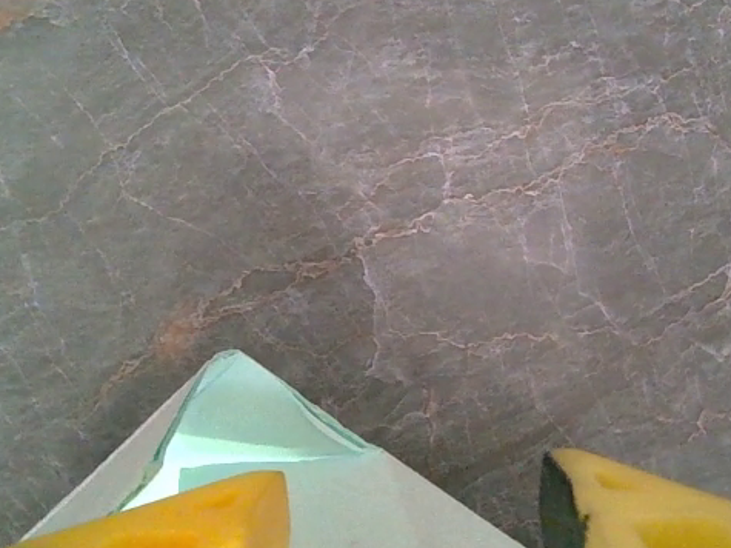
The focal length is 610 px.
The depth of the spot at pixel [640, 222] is 20.7 centimetres.
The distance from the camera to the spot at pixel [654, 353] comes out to 21.6 centimetres.
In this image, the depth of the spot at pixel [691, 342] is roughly 21.8 centimetres.
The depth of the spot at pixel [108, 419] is 18.8 centimetres.
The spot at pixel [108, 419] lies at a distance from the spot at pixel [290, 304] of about 6.4 centimetres.
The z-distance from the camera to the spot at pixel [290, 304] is 19.1 centimetres.
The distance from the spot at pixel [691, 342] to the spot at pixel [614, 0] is 12.5 centimetres.
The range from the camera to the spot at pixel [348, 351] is 19.7 centimetres.
